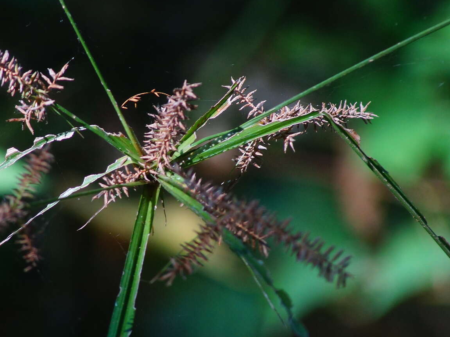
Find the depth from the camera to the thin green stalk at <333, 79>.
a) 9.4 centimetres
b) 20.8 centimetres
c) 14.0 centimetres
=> c
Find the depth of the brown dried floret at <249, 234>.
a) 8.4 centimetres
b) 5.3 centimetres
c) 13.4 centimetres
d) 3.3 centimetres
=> c
